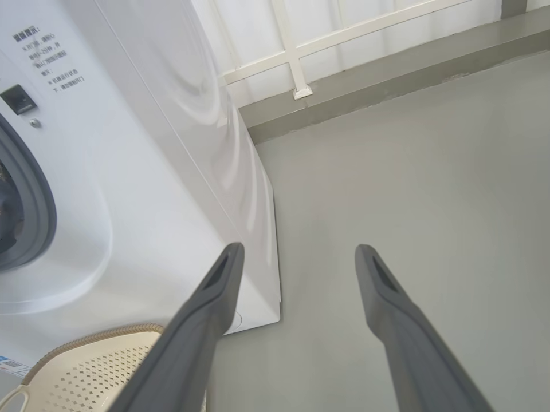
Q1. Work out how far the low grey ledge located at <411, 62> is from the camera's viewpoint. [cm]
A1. 90 cm from the camera.

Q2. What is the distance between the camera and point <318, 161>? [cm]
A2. It's roughly 80 cm from the lens.

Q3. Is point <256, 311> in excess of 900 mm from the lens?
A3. Nope.

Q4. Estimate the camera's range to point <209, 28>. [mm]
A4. Roughly 862 mm.

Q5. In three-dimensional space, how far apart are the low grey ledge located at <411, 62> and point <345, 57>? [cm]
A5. I get 23 cm.

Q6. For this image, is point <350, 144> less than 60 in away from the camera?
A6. Yep.

